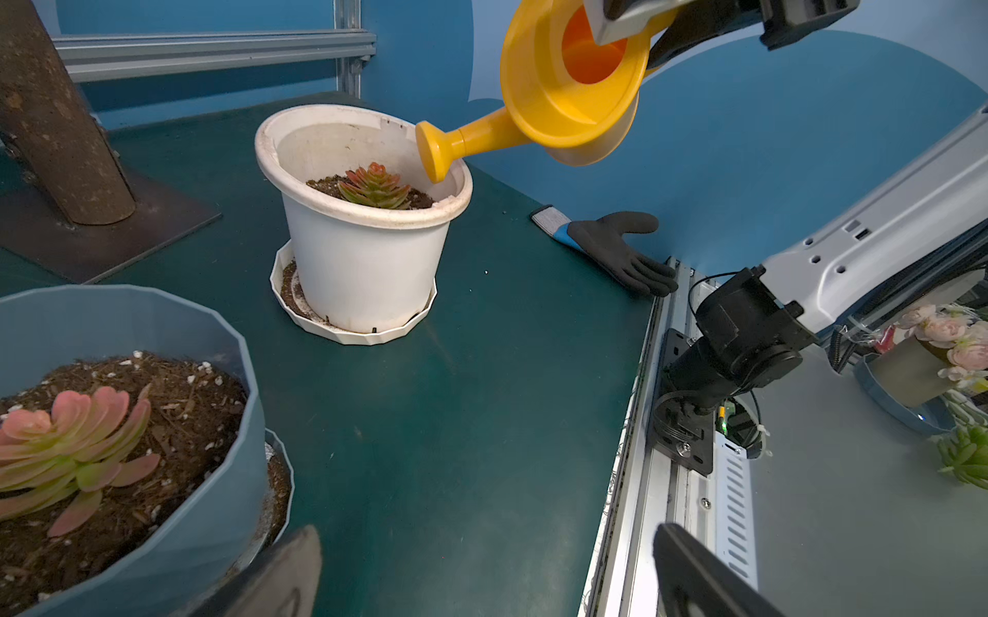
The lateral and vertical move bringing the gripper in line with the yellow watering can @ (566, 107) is 5 centimeters right and 11 centimeters up.
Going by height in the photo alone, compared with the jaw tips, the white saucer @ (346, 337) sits higher.
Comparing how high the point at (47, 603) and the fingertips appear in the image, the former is lower.
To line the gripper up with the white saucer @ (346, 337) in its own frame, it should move 13 centimeters left and 6 centimeters down.
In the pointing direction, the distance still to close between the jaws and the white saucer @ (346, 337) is 22 centimeters.
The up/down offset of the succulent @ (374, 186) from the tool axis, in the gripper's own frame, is 6 centimeters up.
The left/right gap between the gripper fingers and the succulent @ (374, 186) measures 9 centimeters left.
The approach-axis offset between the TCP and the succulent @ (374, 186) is 25 centimeters.
